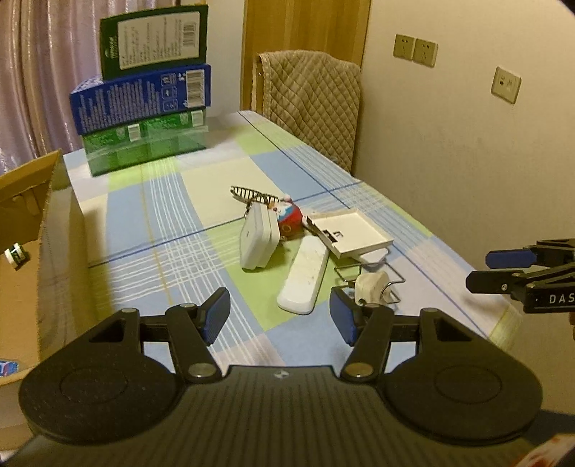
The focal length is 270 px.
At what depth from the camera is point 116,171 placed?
471mm

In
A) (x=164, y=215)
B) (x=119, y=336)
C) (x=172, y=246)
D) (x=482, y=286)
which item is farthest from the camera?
(x=164, y=215)

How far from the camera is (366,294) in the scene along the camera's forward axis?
25.2 centimetres

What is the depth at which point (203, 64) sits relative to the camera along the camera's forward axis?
43.0 centimetres

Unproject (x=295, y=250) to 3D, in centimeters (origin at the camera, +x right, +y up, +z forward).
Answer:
(1.9, -3.0, 34.9)

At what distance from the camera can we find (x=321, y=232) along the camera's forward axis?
1.101 feet

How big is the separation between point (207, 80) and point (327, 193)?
0.320 metres

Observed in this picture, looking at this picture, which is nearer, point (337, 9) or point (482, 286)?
point (482, 286)

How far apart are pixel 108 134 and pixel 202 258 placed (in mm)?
333

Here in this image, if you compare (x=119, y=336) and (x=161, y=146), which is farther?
(x=161, y=146)

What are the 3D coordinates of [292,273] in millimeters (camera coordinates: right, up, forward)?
(13, -52, 300)

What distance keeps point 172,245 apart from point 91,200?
0.720 ft

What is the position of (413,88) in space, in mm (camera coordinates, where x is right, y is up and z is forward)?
(453, 478, 751)

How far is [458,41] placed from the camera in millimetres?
534

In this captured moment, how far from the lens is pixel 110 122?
0.404m

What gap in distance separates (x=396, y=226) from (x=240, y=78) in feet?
2.016

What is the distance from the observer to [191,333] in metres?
0.078

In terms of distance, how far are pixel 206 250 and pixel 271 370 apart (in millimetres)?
293

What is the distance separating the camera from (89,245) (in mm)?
318

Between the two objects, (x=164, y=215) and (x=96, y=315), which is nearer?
(x=96, y=315)

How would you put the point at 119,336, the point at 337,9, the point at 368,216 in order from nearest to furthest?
the point at 119,336
the point at 368,216
the point at 337,9

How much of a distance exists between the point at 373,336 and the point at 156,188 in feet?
1.472

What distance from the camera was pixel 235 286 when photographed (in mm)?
299
